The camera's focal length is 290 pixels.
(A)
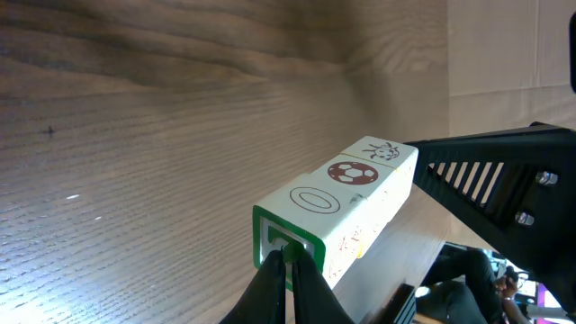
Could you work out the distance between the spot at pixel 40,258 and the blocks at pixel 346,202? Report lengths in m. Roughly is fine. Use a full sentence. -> A straight line from the spot at pixel 40,258 to the blocks at pixel 346,202 would be 0.16 metres long.
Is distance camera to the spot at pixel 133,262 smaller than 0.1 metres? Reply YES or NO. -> NO.
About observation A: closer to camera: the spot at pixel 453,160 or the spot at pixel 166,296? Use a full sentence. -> Out of the spot at pixel 453,160 and the spot at pixel 166,296, closest to the camera is the spot at pixel 453,160.
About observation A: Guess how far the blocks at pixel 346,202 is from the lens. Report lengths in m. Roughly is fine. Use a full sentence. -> Looking through the camera, the blocks at pixel 346,202 are about 0.10 metres away.
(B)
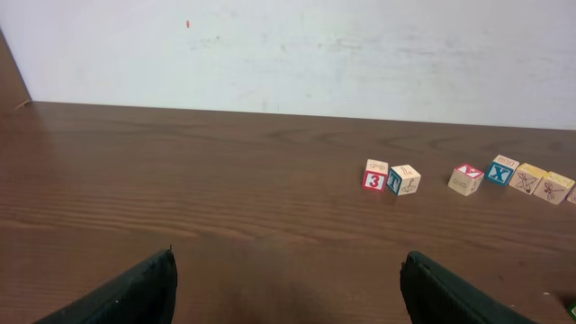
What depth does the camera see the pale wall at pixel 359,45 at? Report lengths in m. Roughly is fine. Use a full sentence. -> The z-distance from the camera to the pale wall at pixel 359,45 is 0.54 metres.
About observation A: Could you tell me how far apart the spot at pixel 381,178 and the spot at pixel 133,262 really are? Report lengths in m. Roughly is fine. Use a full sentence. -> Going straight from the spot at pixel 381,178 to the spot at pixel 133,262 covers 0.16 metres.
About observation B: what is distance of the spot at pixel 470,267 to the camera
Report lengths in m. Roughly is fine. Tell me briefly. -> The spot at pixel 470,267 sits 0.30 metres from the camera.
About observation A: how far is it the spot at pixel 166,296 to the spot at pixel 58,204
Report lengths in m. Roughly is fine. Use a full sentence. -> As the crow flies, the spot at pixel 166,296 to the spot at pixel 58,204 is 0.09 metres.
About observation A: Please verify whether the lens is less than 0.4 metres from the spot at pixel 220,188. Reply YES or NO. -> YES.
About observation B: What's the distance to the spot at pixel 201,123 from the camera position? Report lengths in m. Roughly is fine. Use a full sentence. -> The spot at pixel 201,123 lies at roughly 0.57 metres from the camera.
